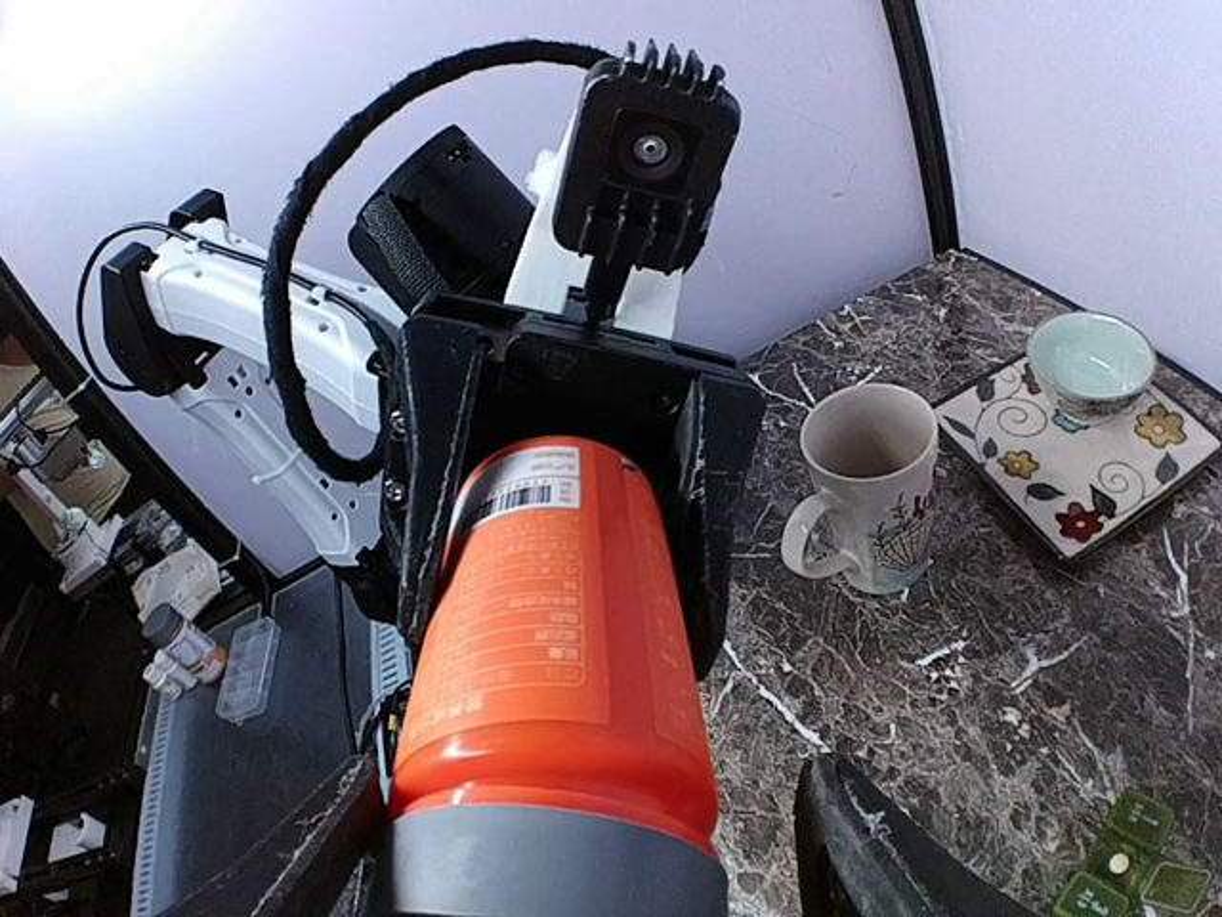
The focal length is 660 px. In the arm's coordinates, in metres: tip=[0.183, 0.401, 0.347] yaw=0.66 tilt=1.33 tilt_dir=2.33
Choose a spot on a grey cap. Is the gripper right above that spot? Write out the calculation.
Grey cap: pixel (552, 887)
Spot straight below the gripper: (595, 791)
Error right in the image ≈ 0.003 m
Error up in the image ≈ -0.021 m
Image right, in the arm's axes = (cos(yaw), sin(yaw)) = (cos(0.66), sin(0.66)) = (0.790, 0.613)
Image up, in the arm's axes = (-sin(yaw), cos(yaw)) = (-0.613, 0.790)
Move = error right × image right + error up × image up = 0.003 × (0.790, 0.613) + (-0.021) × (-0.613, 0.790) = (0.015, -0.015) m
New position = tip + move = (0.183, 0.401) + (0.015, -0.015) = (0.198, 0.386) m
Distance to move = √(0.015² + (-0.015)²) = 0.021 m
Lined up (within 0.02 m)? 0.021 ≥ 0.02, so no
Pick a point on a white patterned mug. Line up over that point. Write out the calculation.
White patterned mug: pixel (871, 488)
Spot straight below the gripper: (595, 791)
Error right in the image ≈ 0.098 m
Error up in the image ≈ 0.233 m
Image right, in the arm's axes = (cos(yaw), sin(yaw)) = (cos(0.66), sin(0.66)) = (0.790, 0.613)
Image up, in the arm's axes = (-sin(yaw), cos(yaw)) = (-0.613, 0.790)
Move = error right × image right + error up × image up = 0.098 × (0.790, 0.613) + 0.233 × (-0.613, 0.790) = (-0.065, 0.244) m
New position = tip + move = (0.183, 0.401) + (-0.065, 0.244) = (0.118, 0.645) m
Distance to move = √((-0.065)² + 0.244²) = 0.253 m
Already lined up (within 0.02 m)? 0.253 ≥ 0.02, so no
